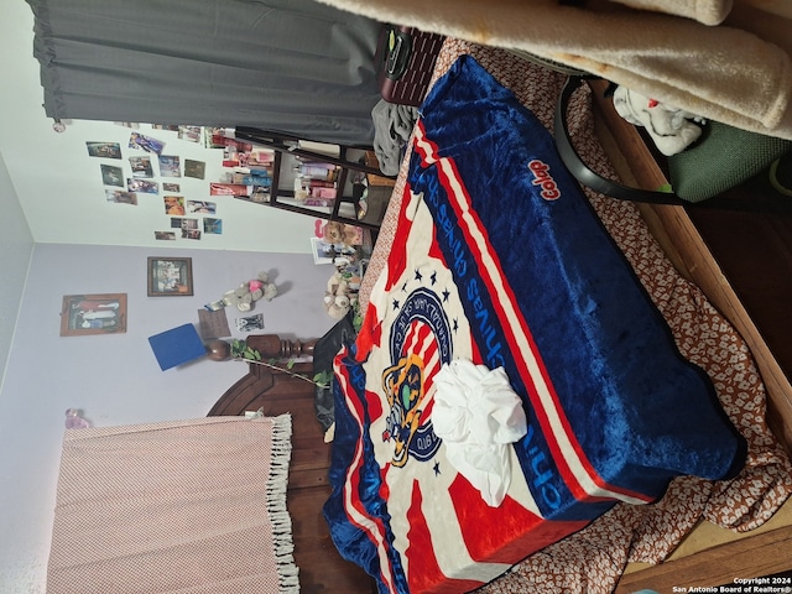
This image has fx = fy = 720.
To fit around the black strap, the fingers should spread four centimetres.
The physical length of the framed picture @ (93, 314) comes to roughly thirty-six centimetres.
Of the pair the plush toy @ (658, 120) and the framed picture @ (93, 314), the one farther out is the framed picture.
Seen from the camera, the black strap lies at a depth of one hundred eighty-three centimetres.
